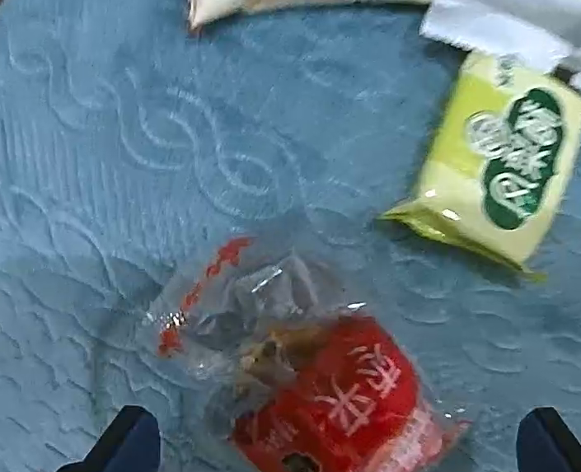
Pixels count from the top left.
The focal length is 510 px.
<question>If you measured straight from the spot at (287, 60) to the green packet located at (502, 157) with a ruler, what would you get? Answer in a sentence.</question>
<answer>That's roughly 7.1cm.</answer>
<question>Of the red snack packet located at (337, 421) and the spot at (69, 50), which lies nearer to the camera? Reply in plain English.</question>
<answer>The red snack packet located at (337, 421), by the look of it.</answer>
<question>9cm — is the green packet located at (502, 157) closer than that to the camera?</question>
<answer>nope</answer>
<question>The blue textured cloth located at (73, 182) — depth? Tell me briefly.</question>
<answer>About 14.8cm.</answer>
